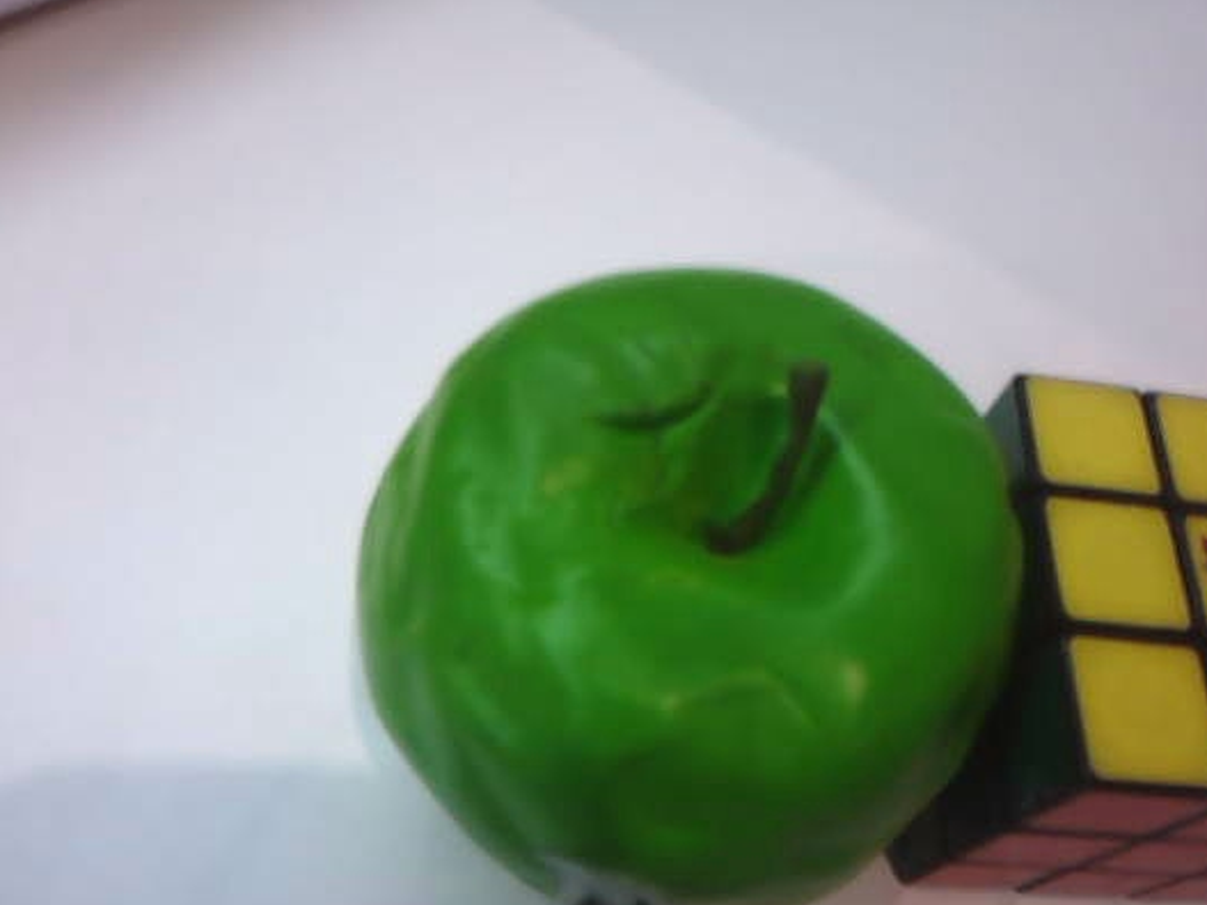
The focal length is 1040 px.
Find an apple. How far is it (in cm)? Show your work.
Location: (695, 551)
Edge pixels: (366, 534), (1008, 637)
Size in pixels = sqrt((1008 - 366)**2 + (637 - 534)**2) = 650 px
Real size ~ 7.2 cm
Depth = focal length * real size / size in pixels = 1040 * 7.2 / 650 = 11.5 cm
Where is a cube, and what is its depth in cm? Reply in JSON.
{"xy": [1203, 734], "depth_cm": 11.9}
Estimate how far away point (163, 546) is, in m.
0.164
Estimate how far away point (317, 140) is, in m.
0.208
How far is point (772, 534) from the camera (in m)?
0.112
